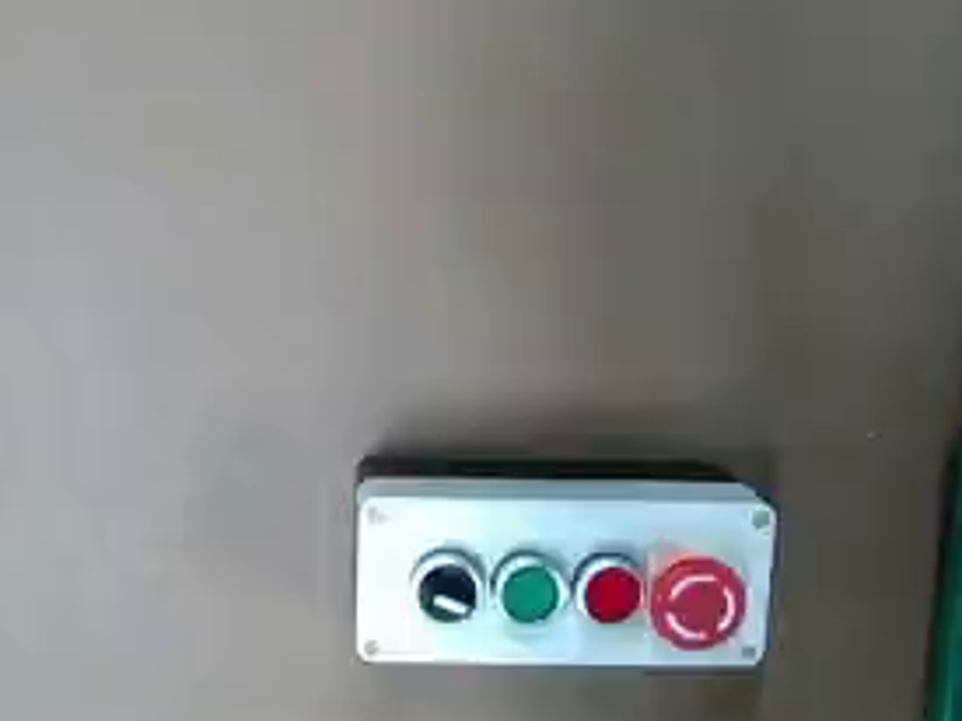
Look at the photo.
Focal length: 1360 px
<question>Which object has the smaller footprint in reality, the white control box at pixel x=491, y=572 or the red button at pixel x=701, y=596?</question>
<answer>the red button</answer>
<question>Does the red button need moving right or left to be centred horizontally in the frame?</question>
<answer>left</answer>
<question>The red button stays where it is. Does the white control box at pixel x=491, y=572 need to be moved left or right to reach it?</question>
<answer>right</answer>
